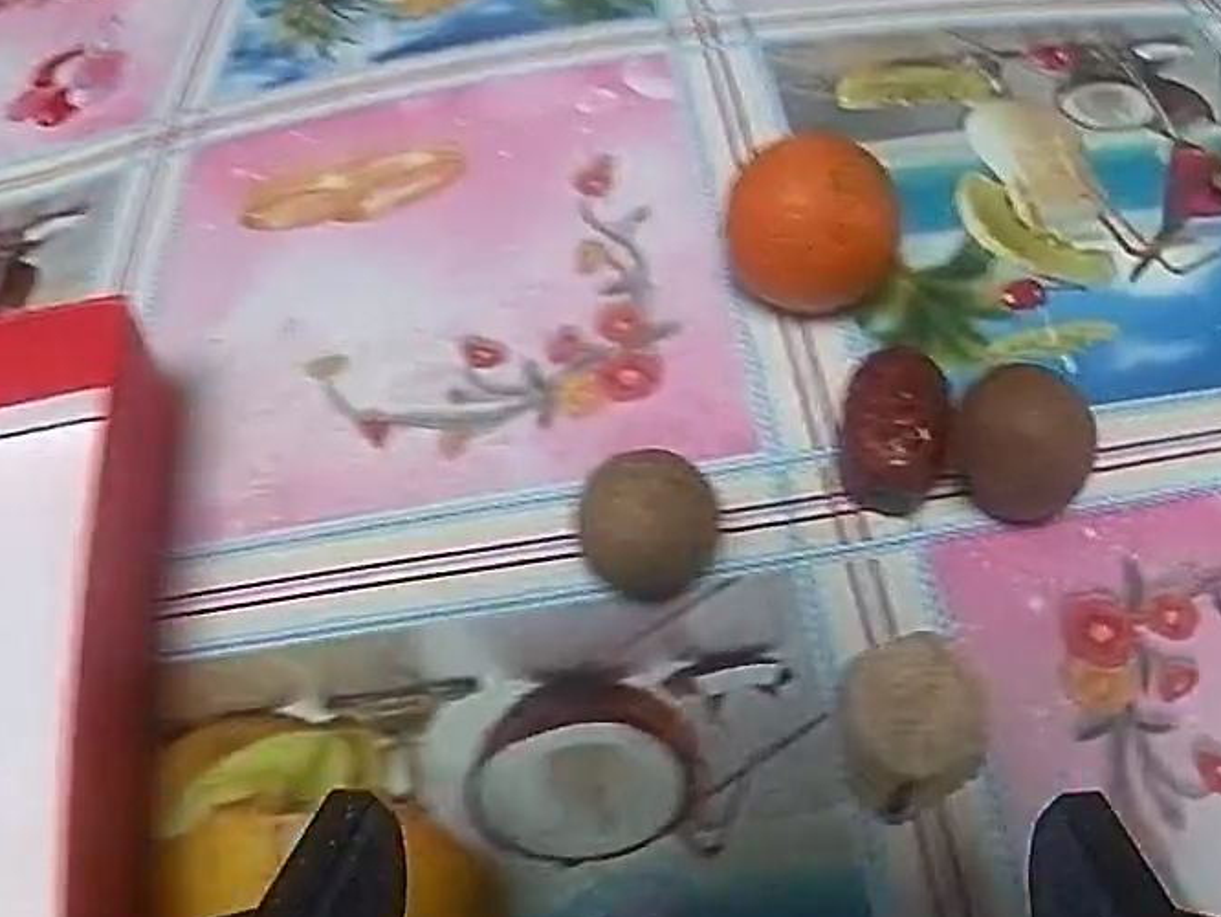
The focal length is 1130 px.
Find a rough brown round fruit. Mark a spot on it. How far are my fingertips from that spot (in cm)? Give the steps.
Where the fingertips would meet: pixel (716, 807), depth ≈ 13.1 cm
Rough brown round fruit: pixel (1020, 424), depth ≈ 16.8 cm
Ahead = object depth - fingertip depth = 16.8 - 13.1 = 3.7 cm
Right of the fingertips ≈ 4.6 cm
Down from the fingertips ≈ -4.8 cm
Total distance = sqrt(ahead^2 + right^2 + down^2) = sqrt(3.7^2 + 4.6^2 + (-4.8)^2) = 7.6 cm
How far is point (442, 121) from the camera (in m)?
0.26
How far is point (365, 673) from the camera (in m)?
0.17
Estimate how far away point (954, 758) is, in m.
0.15
